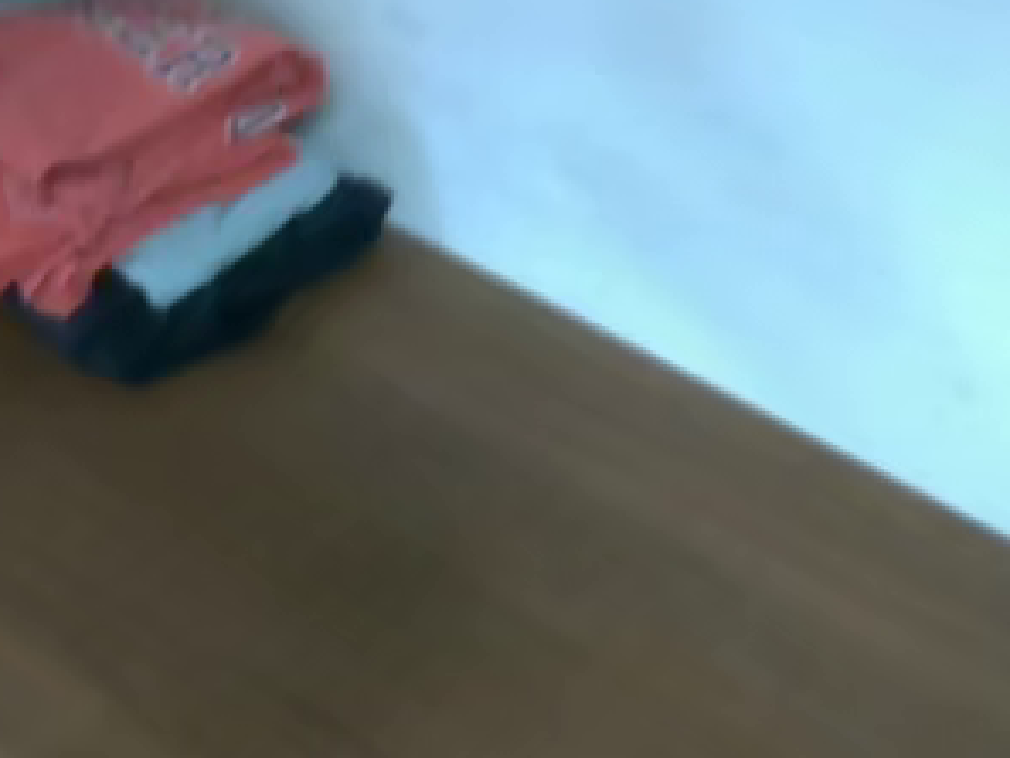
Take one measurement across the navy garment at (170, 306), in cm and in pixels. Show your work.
Real size ≈ 24.7 cm
Endpoints: (54, 347), (378, 233)
Apparent size = √((378 − 54)² + (347 − 233)²) = 343 px
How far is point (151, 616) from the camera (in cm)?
60.2
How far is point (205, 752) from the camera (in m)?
0.55
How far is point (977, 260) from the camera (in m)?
0.66
